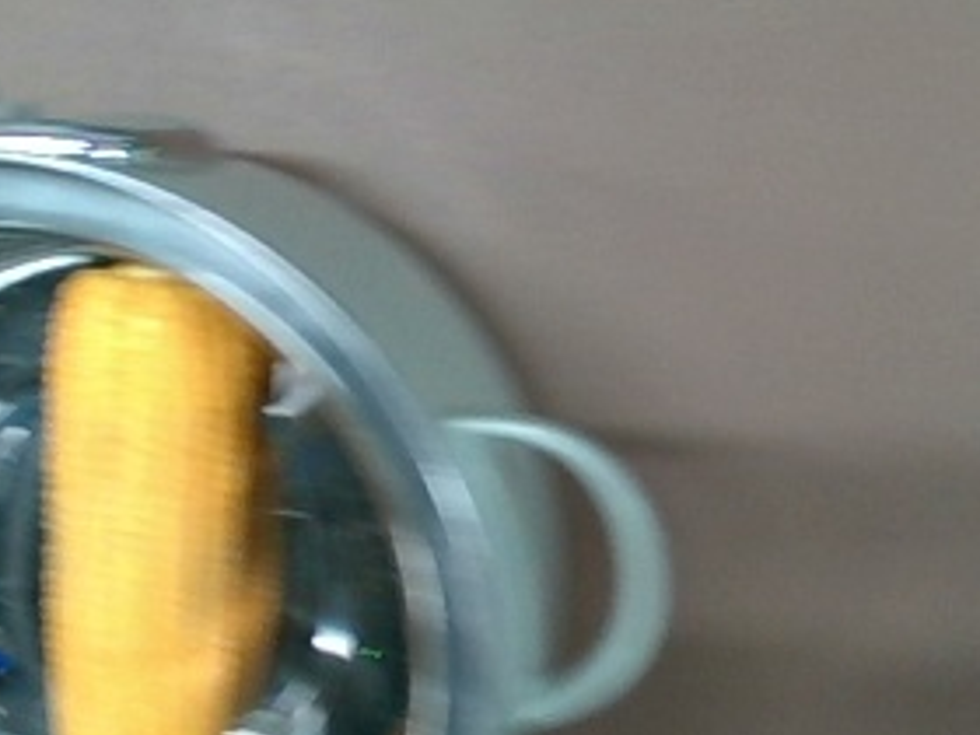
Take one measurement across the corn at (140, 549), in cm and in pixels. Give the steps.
Actual span: about 6.3 cm
Edge pixels: (43, 549), (278, 549)
Apparent span = 278 - 43 = 235 px
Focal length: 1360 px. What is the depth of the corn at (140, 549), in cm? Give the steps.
Depth = focal length * actual span / apparent span = 1360 * 6.3 / 235 = 36.5 cm
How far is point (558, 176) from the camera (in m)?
0.409
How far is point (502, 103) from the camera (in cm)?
41.0
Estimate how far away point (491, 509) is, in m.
0.309
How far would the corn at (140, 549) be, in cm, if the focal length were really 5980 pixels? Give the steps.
Depth = focal length * actual span / apparent span = 5980 * 6.3 / 235 = 160.3 cm
